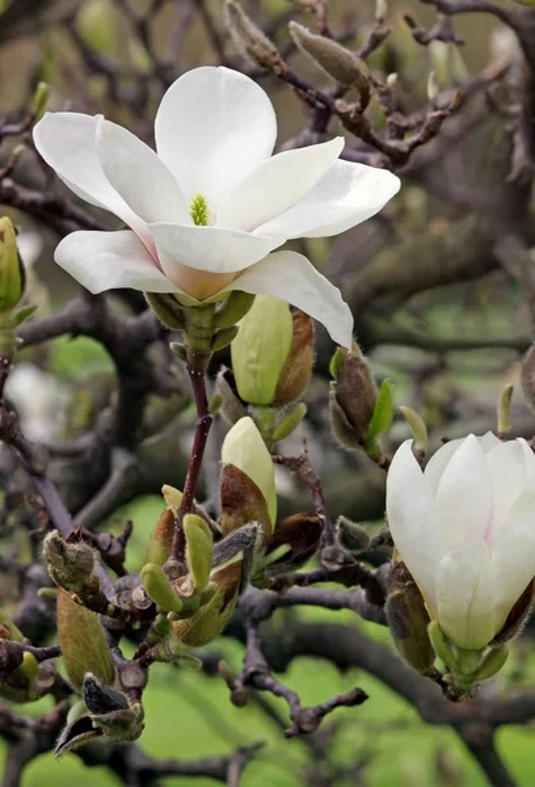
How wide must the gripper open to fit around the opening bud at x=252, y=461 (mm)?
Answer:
The opening bud at x=252, y=461: about 17 mm.
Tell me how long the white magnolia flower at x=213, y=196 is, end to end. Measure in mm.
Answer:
close to 113 mm
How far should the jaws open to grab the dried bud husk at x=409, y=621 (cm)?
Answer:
That'd be about 1.4 cm.
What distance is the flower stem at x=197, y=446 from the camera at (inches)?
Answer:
Estimated at 22.6 in.
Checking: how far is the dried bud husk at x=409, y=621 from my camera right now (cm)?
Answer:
It's about 58.7 cm away.
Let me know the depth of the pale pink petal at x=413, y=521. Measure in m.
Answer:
Its depth is about 0.556 m.
